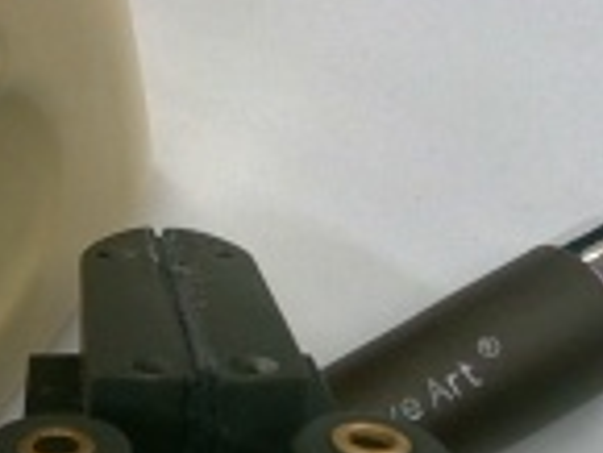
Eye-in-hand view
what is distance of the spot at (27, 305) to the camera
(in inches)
3.9 in
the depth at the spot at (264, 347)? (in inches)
3.3 in
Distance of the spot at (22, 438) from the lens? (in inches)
2.8 in
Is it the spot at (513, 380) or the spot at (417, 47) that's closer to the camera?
the spot at (513, 380)
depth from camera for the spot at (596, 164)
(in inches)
5.6 in
